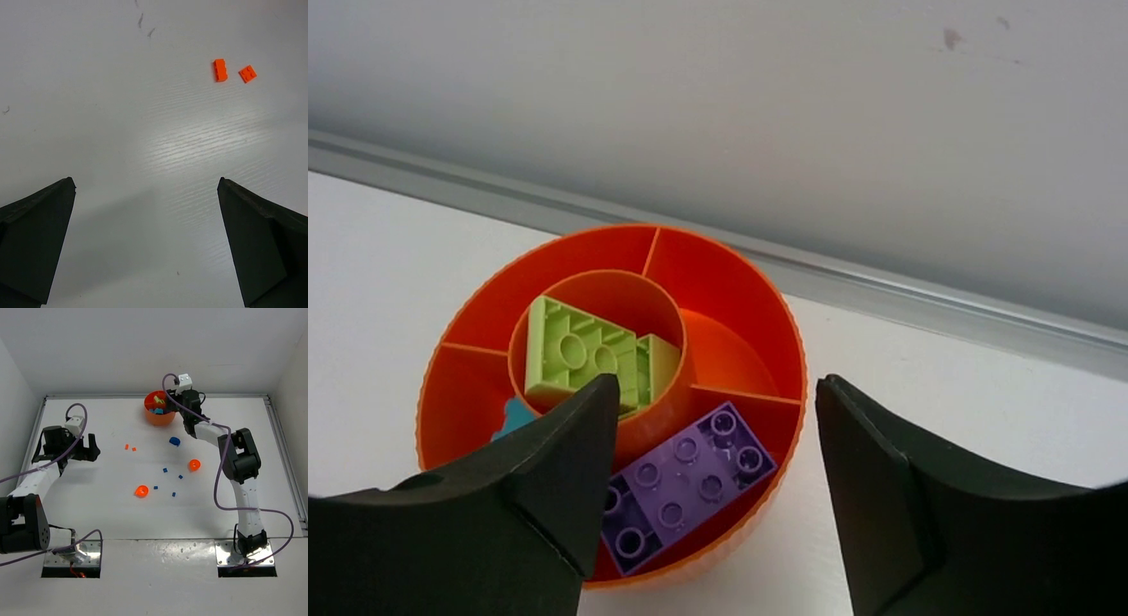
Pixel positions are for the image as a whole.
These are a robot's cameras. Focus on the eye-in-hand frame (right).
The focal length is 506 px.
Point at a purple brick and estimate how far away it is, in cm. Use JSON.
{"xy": [687, 485], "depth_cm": 17.4}
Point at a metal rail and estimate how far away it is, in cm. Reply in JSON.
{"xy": [923, 302], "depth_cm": 34.2}
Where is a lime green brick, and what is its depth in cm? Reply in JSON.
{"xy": [584, 353], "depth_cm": 18.0}
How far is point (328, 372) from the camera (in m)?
0.300
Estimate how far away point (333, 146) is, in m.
0.415
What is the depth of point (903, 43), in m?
0.244
